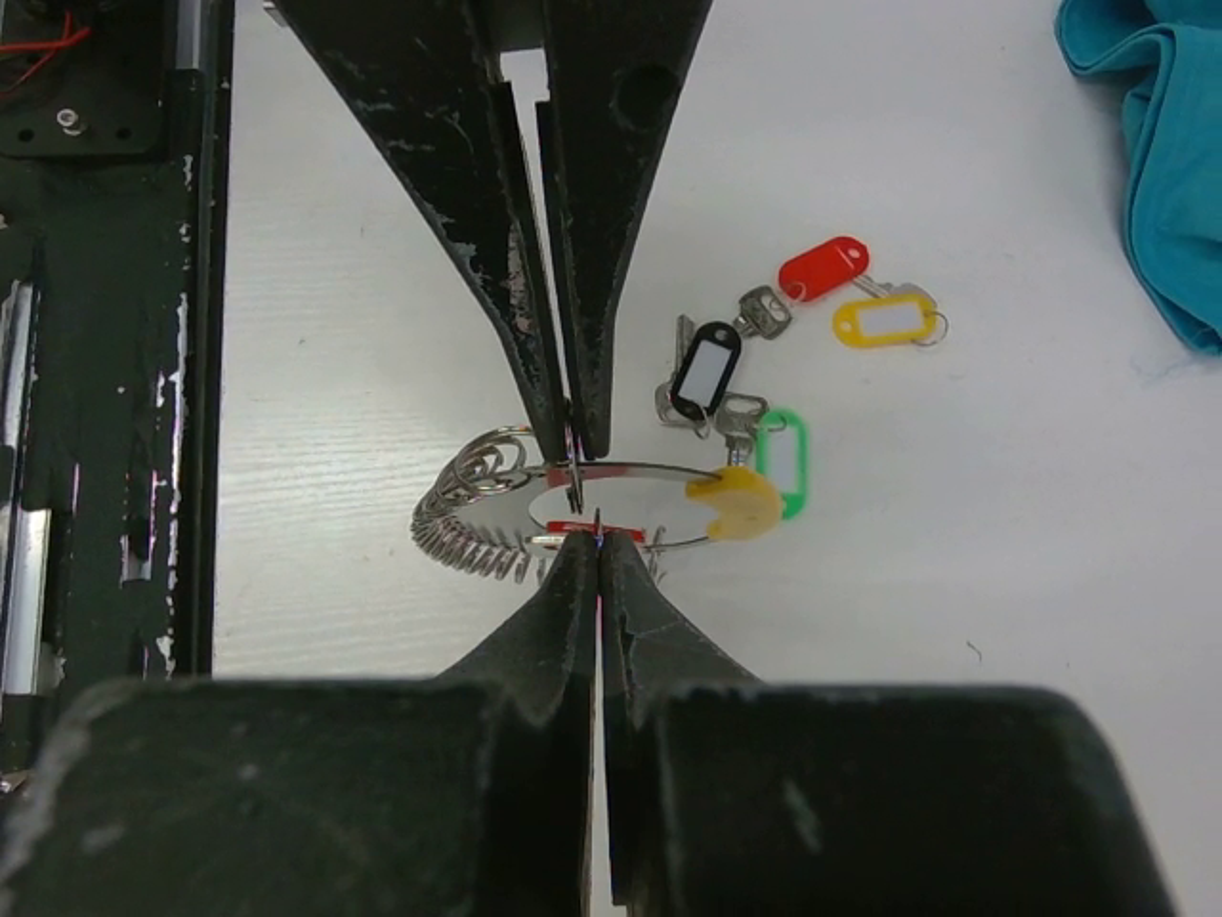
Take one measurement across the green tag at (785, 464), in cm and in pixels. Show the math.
Physical size ≈ 2.2 cm
Edge pixels: (757, 464), (806, 464)
Size in pixels = 806 − 757 = 49 px
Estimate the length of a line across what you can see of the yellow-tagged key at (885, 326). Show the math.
Physical size ≈ 2.2 cm
Edge pixels: (882, 299), (888, 344)
Size in pixels = √((888 − 882)² + (344 − 299)²) = 45 px
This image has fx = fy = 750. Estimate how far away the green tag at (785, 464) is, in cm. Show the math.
Distance = focal length × physical size / size in pixels = 750 × 2.2 / 49 = 33.7 cm
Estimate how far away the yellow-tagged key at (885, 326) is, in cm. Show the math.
Distance = focal length × physical size / size in pixels = 750 × 2.2 / 45 = 36.7 cm
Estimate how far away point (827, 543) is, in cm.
31.5
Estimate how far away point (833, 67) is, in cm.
37.8
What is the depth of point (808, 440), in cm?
32.6
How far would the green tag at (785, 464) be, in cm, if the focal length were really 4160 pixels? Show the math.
Distance = focal length × physical size / size in pixels = 4160 × 2.2 / 49 = 186.8 cm
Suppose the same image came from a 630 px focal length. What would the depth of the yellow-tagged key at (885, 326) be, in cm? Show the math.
Distance = focal length × physical size / size in pixels = 630 × 2.2 / 45 = 30.8 cm
